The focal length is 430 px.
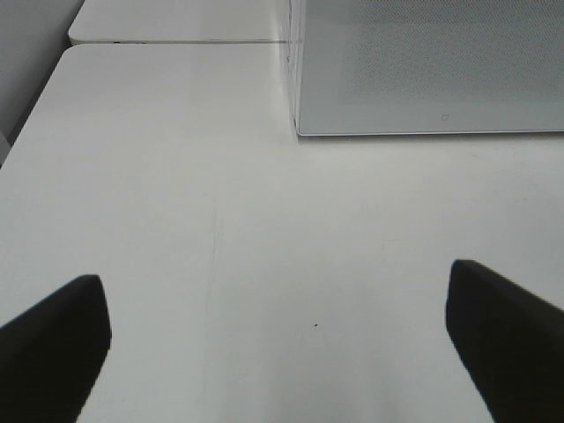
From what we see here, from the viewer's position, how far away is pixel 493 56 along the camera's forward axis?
458 millimetres

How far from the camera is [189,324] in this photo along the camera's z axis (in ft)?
1.261

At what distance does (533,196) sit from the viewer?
1.578 feet

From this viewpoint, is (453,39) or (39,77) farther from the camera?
(39,77)

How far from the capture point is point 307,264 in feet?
1.392

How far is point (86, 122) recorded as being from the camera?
1.850 feet

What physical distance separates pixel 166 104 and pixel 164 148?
87mm

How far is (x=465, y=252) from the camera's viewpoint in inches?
17.08

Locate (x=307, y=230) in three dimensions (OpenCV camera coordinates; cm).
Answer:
(2.8, 4.0, 45.1)

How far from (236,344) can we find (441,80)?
0.347 metres

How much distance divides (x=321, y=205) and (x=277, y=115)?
6.34 inches

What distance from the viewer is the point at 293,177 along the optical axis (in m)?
0.501

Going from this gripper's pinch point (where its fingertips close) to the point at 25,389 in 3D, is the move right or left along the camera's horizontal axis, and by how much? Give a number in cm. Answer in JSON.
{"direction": "left", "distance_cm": 4.9}

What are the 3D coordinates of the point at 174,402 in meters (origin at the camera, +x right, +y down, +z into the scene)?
(-0.083, 0.164, 0.343)

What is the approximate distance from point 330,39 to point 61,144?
34.7 cm

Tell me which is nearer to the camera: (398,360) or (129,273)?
(398,360)

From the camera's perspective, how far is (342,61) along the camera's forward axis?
1.492 feet

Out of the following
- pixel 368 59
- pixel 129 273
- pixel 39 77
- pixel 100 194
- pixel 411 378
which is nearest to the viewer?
pixel 411 378

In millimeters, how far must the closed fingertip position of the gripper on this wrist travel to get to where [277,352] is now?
268

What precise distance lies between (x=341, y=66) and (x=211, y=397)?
0.336m

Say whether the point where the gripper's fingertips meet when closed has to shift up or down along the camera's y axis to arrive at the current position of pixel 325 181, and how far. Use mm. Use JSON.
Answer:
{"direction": "up", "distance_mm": 44}

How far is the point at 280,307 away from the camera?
395mm

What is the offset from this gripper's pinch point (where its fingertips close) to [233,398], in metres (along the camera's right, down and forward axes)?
(-0.037, 0.130, 0.223)

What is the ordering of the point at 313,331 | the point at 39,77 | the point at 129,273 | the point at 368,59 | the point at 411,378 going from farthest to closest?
the point at 39,77 → the point at 368,59 → the point at 129,273 → the point at 313,331 → the point at 411,378

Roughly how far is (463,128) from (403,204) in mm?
138

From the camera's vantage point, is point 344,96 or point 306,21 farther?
point 344,96

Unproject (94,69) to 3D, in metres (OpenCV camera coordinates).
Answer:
(-0.271, -0.180, 0.641)
